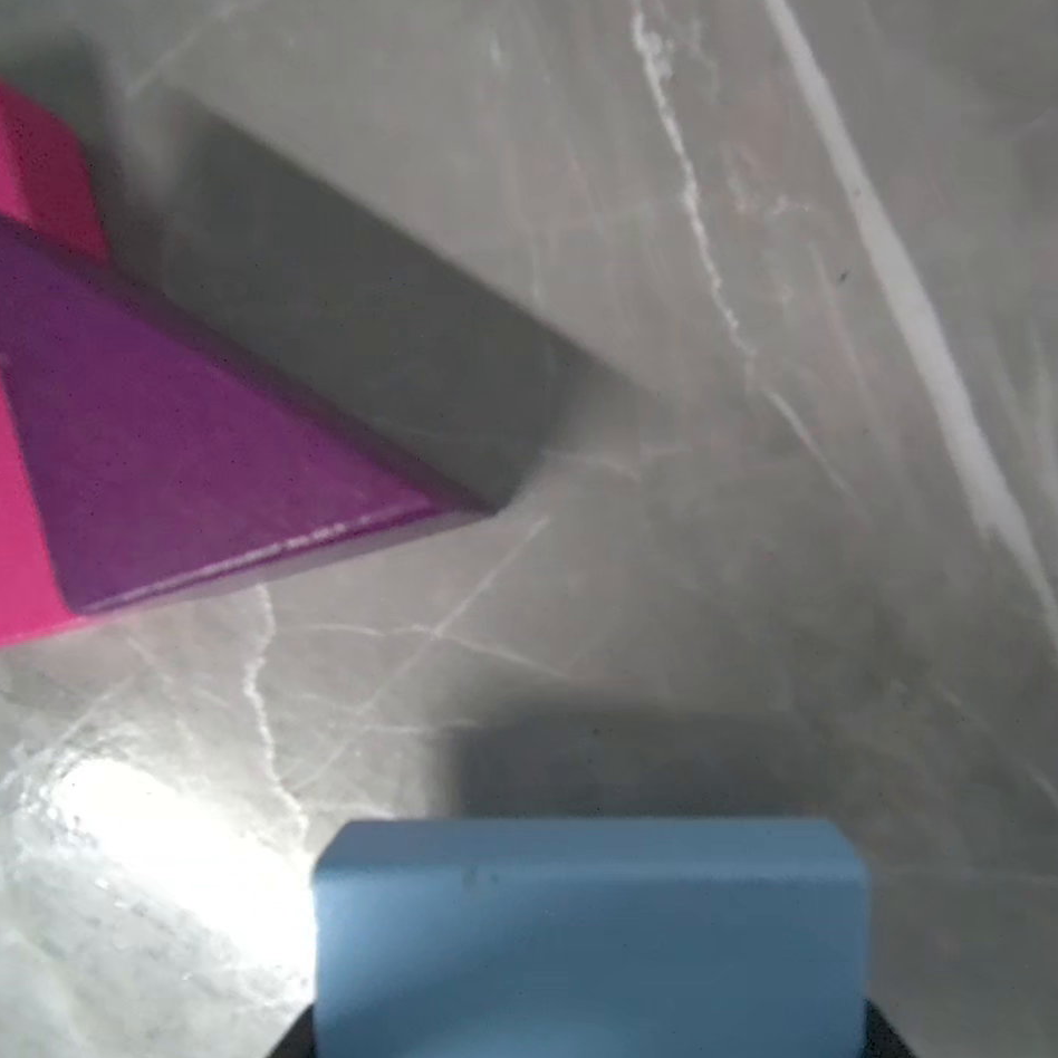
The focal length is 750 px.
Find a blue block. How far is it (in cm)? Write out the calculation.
Pixel: (558, 973)
Edges: (317, 977), (865, 972)
Span in pixels = sqrt((865 - 317)^2 + (977 - 972)^2) = 548 px
Actual span: about 5.8 cm
Depth = focal length * actual span / span in pixels = 750 * 5.8 / 548 = 7.9 cm
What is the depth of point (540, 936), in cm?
7.8
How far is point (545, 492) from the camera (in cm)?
10.3
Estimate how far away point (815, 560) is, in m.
0.102
